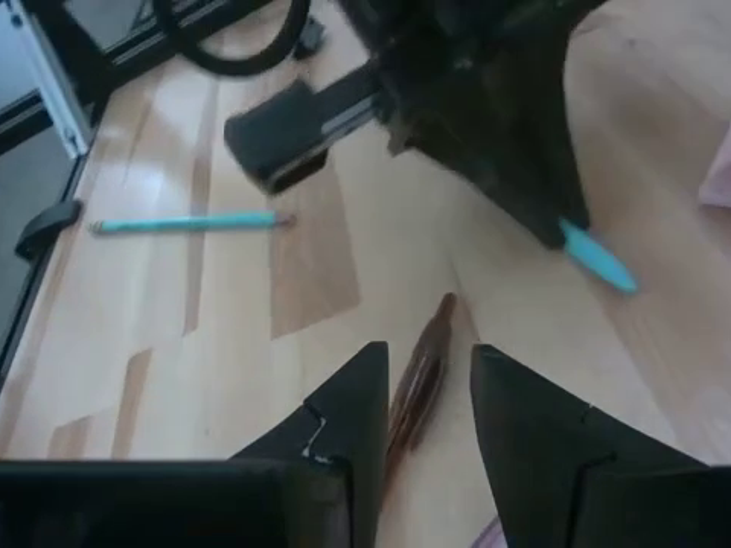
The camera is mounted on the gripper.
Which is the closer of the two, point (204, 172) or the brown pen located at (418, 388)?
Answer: The brown pen located at (418, 388) is nearer.
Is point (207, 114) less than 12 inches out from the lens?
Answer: No
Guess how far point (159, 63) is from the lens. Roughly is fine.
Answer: Roughly 21 inches.
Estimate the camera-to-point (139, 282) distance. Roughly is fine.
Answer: Approximately 12 inches.
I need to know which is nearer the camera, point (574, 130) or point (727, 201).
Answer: It's point (727, 201).
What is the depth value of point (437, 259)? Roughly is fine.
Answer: It's about 8 inches away.
